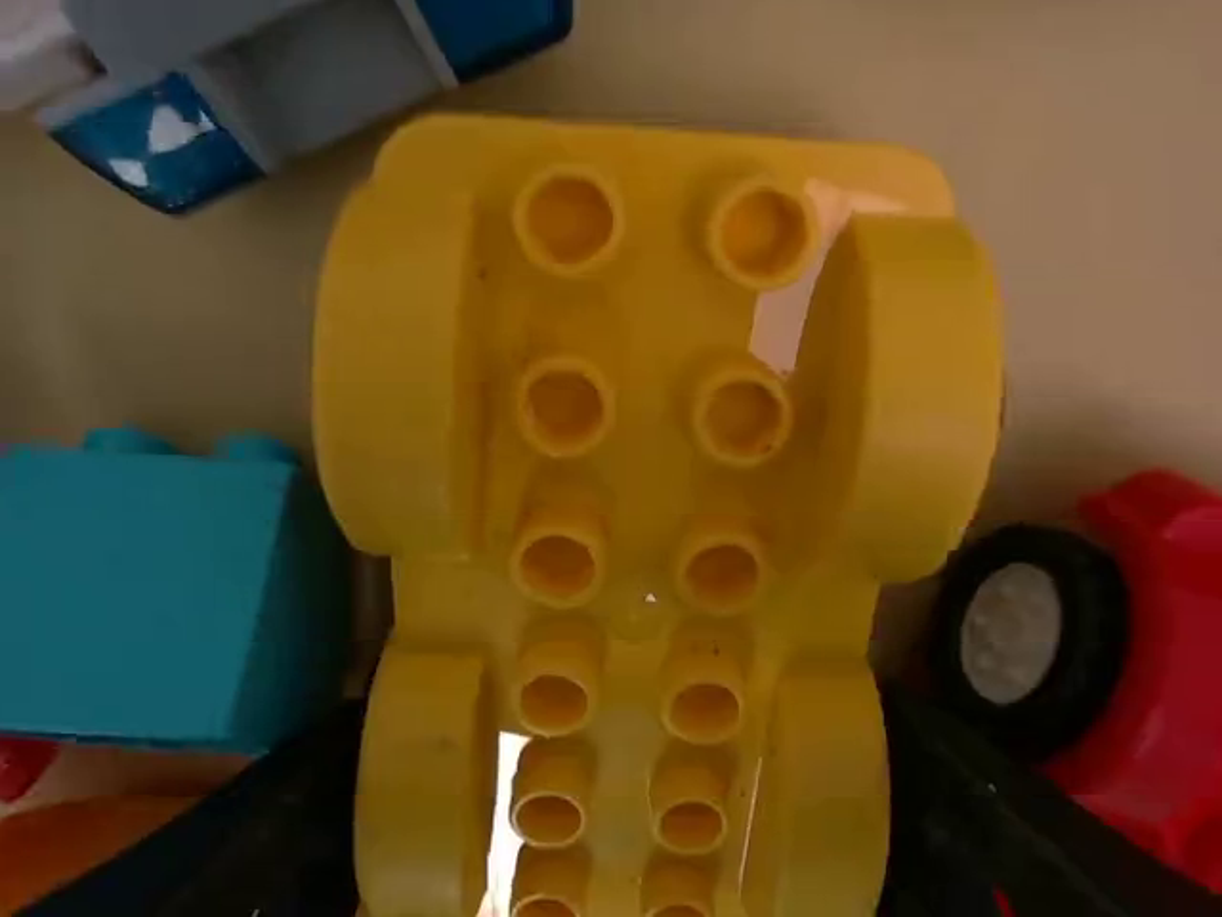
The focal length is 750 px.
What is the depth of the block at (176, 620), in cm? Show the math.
Real size ≈ 3.1 cm
Opposite edges: (176, 451), (176, 747)
Size in the image = 747 − 451 = 296 px
Depth = focal length × real size ÷ size in the image = 750 × 3.1 ÷ 296 = 7.9 cm
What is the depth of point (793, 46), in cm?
7.9
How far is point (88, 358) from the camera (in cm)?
9.2
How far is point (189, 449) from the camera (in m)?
0.096
